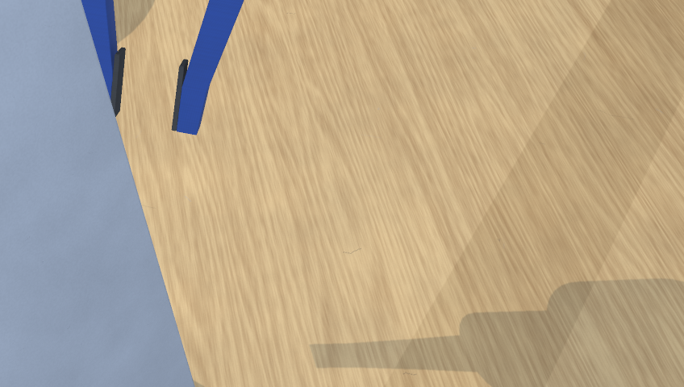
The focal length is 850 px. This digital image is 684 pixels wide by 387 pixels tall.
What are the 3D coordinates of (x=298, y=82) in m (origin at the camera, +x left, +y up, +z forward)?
(0.032, 0.082, 0.626)

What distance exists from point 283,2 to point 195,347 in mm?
325

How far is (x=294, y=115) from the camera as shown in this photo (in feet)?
1.98

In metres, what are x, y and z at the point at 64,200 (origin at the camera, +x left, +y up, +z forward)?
(0.094, -0.002, 0.286)

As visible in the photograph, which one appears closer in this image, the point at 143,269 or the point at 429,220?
the point at 143,269

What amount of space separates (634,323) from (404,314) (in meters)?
0.13

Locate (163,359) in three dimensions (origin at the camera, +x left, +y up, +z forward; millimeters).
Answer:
(83, -77, 392)

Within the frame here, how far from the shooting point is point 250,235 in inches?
20.94

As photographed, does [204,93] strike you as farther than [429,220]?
No

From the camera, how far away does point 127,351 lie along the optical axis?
0.36m

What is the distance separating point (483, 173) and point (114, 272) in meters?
0.30

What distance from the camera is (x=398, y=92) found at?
2.027ft

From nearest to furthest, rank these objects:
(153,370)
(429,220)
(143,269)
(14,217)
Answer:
(14,217) < (143,269) < (153,370) < (429,220)

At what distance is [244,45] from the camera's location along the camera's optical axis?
656 millimetres

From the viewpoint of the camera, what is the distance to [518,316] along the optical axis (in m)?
0.49

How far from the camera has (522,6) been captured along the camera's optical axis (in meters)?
0.68

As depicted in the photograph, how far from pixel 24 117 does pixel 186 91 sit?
15.1 cm

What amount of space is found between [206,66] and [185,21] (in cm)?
29.7

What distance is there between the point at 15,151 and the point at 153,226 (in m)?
0.28

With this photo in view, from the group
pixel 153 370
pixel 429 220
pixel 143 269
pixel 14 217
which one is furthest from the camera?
pixel 429 220

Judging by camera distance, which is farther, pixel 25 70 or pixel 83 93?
pixel 83 93

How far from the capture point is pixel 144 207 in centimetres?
54.8

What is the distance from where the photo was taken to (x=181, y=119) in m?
0.41
